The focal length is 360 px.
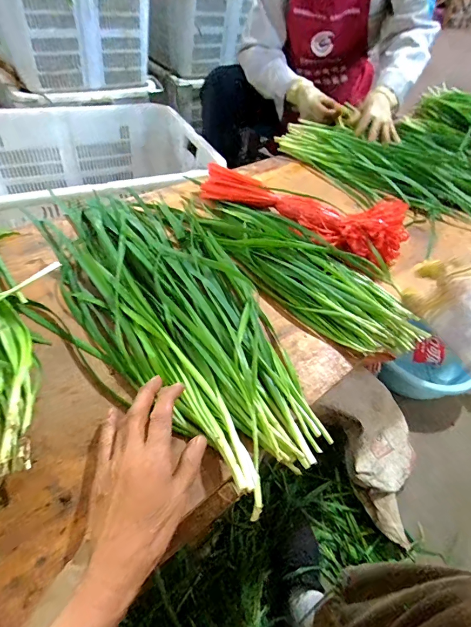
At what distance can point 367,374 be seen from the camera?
795mm

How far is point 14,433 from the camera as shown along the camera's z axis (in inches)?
11.26

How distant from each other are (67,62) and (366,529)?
4.628ft

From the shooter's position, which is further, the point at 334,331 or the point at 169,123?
the point at 169,123

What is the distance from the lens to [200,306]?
430mm

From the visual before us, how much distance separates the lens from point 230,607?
0.586 metres

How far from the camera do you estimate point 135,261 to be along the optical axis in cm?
47.4

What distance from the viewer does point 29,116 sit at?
979 mm

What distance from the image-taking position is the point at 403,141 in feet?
2.608

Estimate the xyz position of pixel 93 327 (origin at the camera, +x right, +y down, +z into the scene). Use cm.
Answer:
(-16.2, 1.6, 40.8)

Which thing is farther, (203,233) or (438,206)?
(438,206)

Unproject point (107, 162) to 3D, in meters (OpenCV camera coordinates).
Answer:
(-0.418, -0.492, 1.162)

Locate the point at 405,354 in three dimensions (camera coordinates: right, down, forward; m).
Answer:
(0.402, 0.096, 0.841)

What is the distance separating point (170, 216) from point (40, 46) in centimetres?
81.0

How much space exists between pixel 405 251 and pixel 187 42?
1.124 meters

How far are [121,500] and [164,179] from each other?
0.800 m

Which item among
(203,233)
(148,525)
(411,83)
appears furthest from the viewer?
(411,83)

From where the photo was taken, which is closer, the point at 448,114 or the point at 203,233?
the point at 203,233

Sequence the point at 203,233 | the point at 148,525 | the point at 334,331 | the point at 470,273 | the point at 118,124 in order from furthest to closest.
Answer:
the point at 118,124
the point at 203,233
the point at 334,331
the point at 470,273
the point at 148,525

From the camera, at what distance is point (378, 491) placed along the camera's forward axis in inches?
27.56

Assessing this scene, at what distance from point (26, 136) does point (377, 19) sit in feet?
3.274

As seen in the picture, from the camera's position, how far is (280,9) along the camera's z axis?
3.062 feet

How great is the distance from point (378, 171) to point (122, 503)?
739 mm
